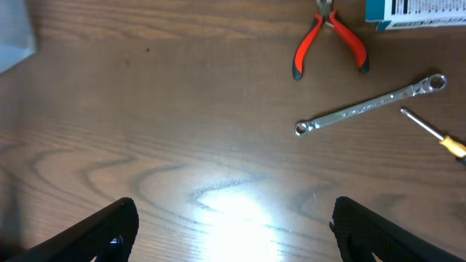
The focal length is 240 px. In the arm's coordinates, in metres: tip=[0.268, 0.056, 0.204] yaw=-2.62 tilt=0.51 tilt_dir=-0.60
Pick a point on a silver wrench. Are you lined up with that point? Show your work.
Silver wrench: pixel (368, 106)
Spot straight below the gripper: (271, 161)
Error right in the picture ≈ 0.111 m
Error up in the picture ≈ 0.067 m
Picture right, in the arm's axes = (cos(yaw), sin(yaw)) = (cos(-2.62), sin(-2.62)) = (-0.867, -0.498)
Picture up, in the arm's axes = (-sin(yaw), cos(yaw)) = (0.498, -0.867)
Move = error right × picture right + error up × picture up = 0.111 × (-0.867, -0.498) + 0.067 × (0.498, -0.867) = (-0.063, -0.113) m
Target = tip + move = (0.268, 0.056) + (-0.063, -0.113) = (0.205, -0.057) m
Length of the move = √((-0.063)² + (-0.113)²) = 0.129 m
Lined up (within 0.02 m)? 0.129 ≥ 0.02, so no
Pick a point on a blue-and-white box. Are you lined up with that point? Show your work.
Blue-and-white box: pixel (415, 11)
Spot straight below the gripper: (271, 161)
Error right in the picture ≈ 0.151 m
Error up in the picture ≈ 0.165 m
Picture right, in the arm's axes = (cos(yaw), sin(yaw)) = (cos(-2.62), sin(-2.62)) = (-0.867, -0.498)
Picture up, in the arm's axes = (-sin(yaw), cos(yaw)) = (0.498, -0.867)
Move = error right × picture right + error up × picture up = 0.151 × (-0.867, -0.498) + 0.165 × (0.498, -0.867) = (-0.049, -0.218) m
Target = tip + move = (0.268, 0.056) + (-0.049, -0.218) = (0.219, -0.162) m
Length of the move = √((-0.049)² + (-0.218)²) = 0.223 m
Lined up (within 0.02 m)? 0.223 ≥ 0.02, so no
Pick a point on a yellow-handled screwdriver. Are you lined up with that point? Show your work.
Yellow-handled screwdriver: pixel (437, 135)
Spot straight below the gripper: (271, 161)
Error right in the picture ≈ 0.181 m
Error up in the picture ≈ 0.034 m
Picture right, in the arm's axes = (cos(yaw), sin(yaw)) = (cos(-2.62), sin(-2.62)) = (-0.867, -0.498)
Picture up, in the arm's axes = (-sin(yaw), cos(yaw)) = (0.498, -0.867)
Move = error right × picture right + error up × picture up = 0.181 × (-0.867, -0.498) + 0.034 × (0.498, -0.867) = (-0.140, -0.120) m
Target = tip + move = (0.268, 0.056) + (-0.140, -0.120) = (0.128, -0.064) m
Length of the move = √((-0.140)² + (-0.120)²) = 0.184 m
Lined up (within 0.02 m)? 0.184 ≥ 0.02, so no
